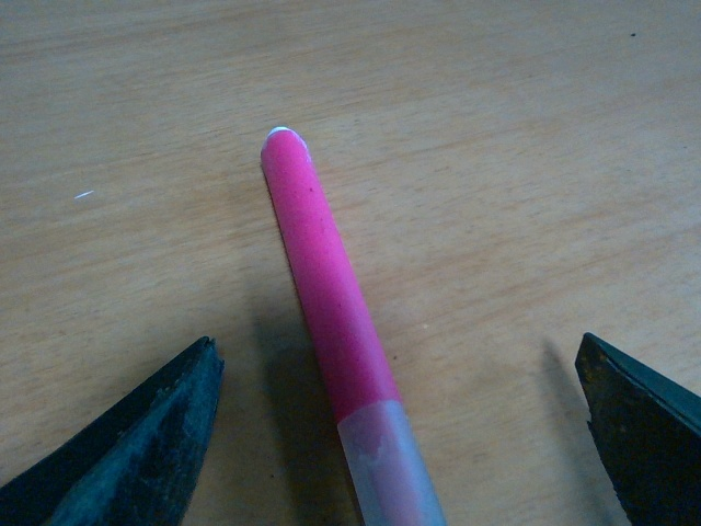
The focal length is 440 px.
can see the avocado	Nope.
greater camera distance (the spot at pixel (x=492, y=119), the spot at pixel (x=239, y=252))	The spot at pixel (x=492, y=119).
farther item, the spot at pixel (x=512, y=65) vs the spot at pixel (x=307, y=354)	The spot at pixel (x=512, y=65).
